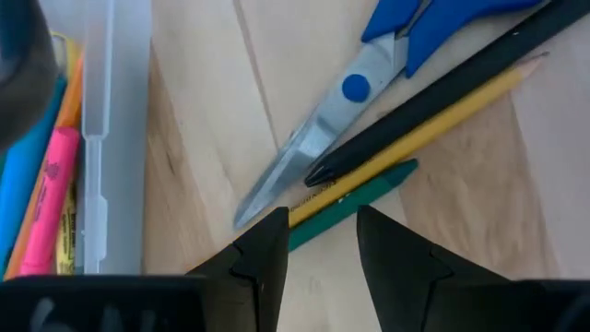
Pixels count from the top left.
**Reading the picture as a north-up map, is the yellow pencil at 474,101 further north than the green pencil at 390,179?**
yes

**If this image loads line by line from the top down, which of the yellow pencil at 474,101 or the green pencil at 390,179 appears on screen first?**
the yellow pencil

